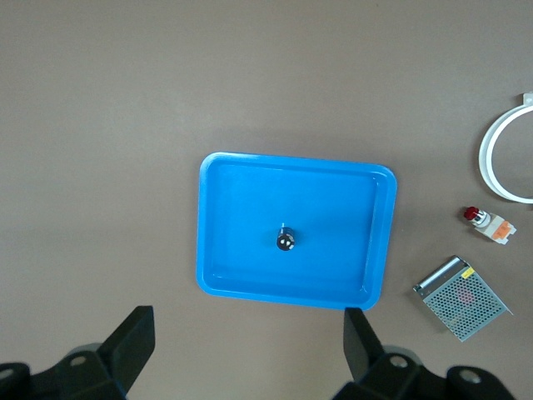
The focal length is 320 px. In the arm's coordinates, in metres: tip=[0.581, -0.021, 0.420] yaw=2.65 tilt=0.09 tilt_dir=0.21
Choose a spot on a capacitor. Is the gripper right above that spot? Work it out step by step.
Capacitor: pixel (286, 240)
Spot straight below the gripper: (280, 203)
Offset right in the picture ≈ 0.011 m
Offset up in the picture ≈ -0.057 m
Picture right, in the arm's axes = (cos(yaw), sin(yaw)) = (cos(2.65), sin(2.65)) = (-0.882, 0.472)
Picture up, in the arm's axes = (-sin(yaw), cos(yaw)) = (-0.472, -0.882)
Move = offset right × picture right + offset up × picture up = 0.011 × (-0.882, 0.472) + (-0.057) × (-0.472, -0.882) = (0.017, 0.055) m
Goal = tip + move = (0.581, -0.021) + (0.017, 0.055) = (0.598, 0.034) m
Distance to move = √(0.017² + 0.055²) = 0.058 m
Lined up (within 0.02 m)? 0.058 ≥ 0.02, so no
